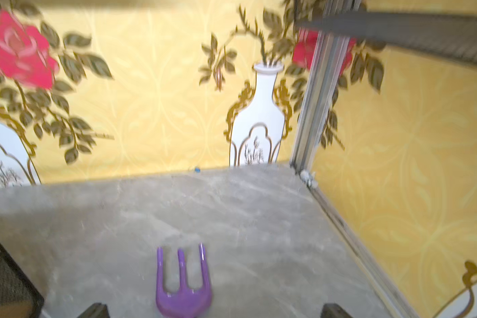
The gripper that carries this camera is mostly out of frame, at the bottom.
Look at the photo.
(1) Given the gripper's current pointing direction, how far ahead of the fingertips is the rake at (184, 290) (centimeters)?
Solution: 14.9 cm
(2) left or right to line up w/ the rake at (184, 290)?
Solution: left
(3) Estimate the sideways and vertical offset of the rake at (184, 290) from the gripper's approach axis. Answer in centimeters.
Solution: 3.5 cm to the left / 16.4 cm down
